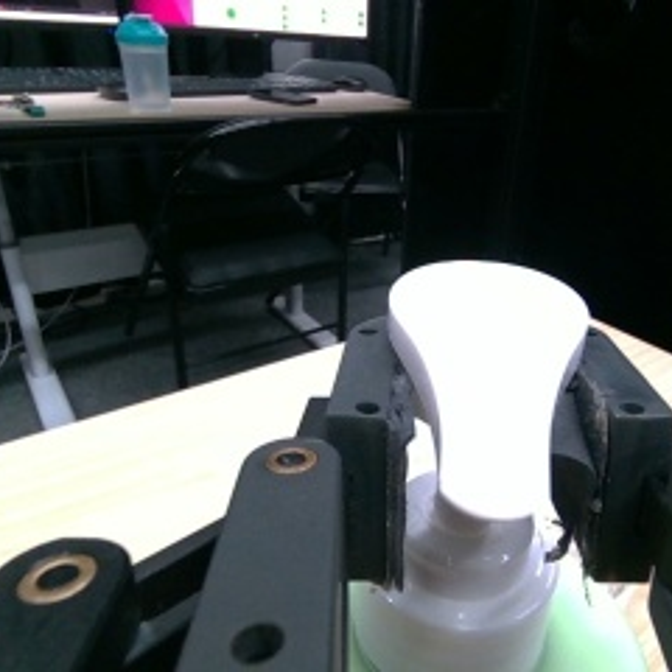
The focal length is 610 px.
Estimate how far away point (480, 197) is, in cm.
162.7
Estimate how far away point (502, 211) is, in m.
1.593
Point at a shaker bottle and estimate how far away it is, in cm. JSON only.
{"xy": [147, 57], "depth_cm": 112.9}
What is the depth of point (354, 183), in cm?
144.6
